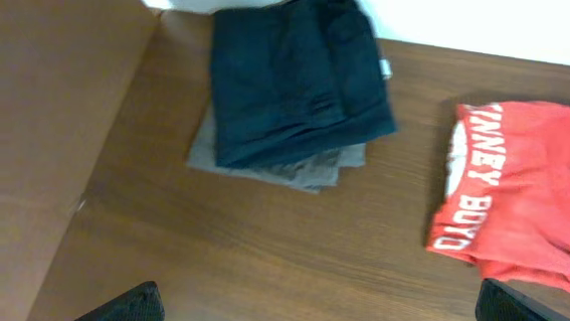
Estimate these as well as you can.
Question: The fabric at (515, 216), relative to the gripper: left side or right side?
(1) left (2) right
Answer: (2)

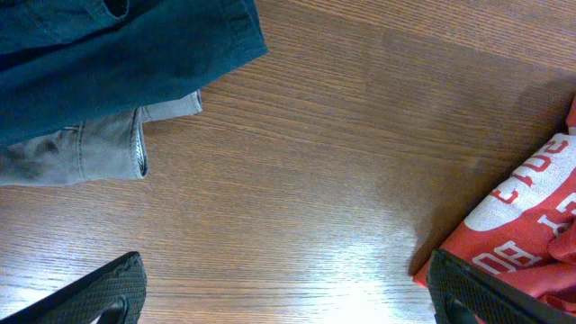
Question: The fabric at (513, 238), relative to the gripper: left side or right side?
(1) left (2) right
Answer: (2)

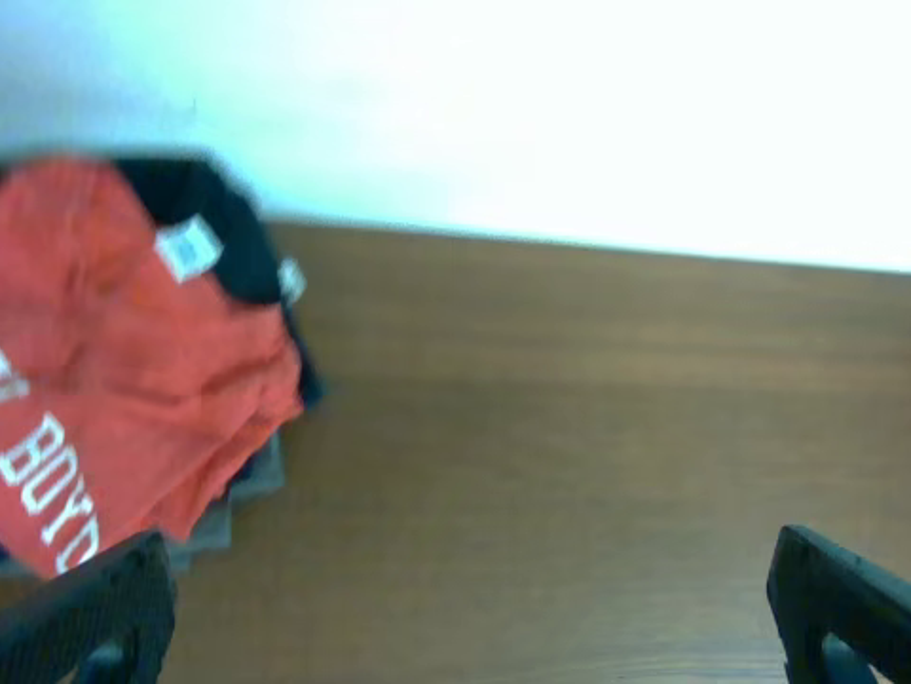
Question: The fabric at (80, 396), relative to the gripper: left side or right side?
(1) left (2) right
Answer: (1)

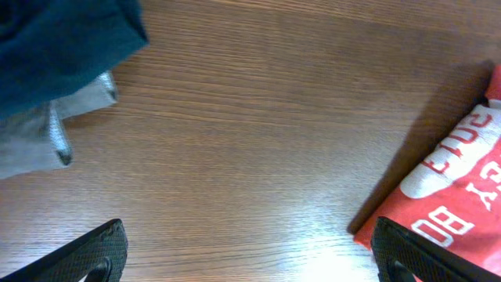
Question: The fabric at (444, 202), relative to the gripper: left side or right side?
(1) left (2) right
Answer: (2)

